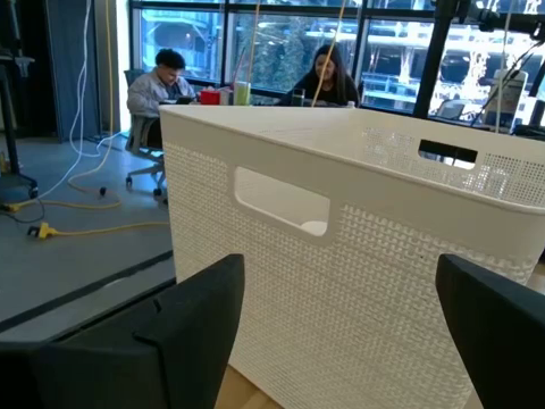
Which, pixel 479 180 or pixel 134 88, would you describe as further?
pixel 134 88

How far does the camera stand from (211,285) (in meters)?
0.083

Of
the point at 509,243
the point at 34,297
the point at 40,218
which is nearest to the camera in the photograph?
the point at 509,243

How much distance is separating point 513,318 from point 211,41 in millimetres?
4431

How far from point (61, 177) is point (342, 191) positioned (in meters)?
3.486

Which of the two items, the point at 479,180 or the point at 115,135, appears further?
the point at 115,135

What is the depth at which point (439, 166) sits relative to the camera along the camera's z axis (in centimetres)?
49.6

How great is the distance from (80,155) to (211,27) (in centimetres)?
192.3

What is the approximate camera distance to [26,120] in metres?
3.963

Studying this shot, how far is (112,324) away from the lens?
0.067 metres

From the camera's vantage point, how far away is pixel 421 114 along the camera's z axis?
1.126 meters

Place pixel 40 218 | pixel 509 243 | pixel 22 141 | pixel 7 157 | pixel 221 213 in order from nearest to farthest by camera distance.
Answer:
pixel 509 243 < pixel 221 213 < pixel 40 218 < pixel 7 157 < pixel 22 141

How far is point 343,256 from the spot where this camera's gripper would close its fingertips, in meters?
0.110

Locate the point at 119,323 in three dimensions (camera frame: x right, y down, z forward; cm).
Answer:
(-2.7, 2.1, 6.7)

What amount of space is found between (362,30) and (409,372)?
374.6cm

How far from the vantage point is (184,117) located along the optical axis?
28.4cm

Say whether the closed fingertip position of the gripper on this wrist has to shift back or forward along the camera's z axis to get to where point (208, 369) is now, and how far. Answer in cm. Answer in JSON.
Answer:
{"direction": "back", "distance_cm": 2.7}

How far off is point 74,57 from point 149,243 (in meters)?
2.652

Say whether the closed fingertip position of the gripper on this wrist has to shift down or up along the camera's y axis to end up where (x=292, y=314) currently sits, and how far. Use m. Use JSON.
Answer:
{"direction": "down", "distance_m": 0.057}

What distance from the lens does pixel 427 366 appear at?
19.9 centimetres

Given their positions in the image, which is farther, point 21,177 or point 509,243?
point 21,177

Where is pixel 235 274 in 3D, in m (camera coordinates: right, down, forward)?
(-0.010, 0.018, 0.098)

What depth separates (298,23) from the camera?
142.94 inches

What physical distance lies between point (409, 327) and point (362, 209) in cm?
7.1

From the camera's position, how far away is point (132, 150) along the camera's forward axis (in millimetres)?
3113

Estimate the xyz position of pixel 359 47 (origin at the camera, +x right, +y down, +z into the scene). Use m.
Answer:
(0.831, -1.500, 3.459)

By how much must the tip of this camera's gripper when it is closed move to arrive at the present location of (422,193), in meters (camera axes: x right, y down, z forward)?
(0.054, -0.025, 0.062)
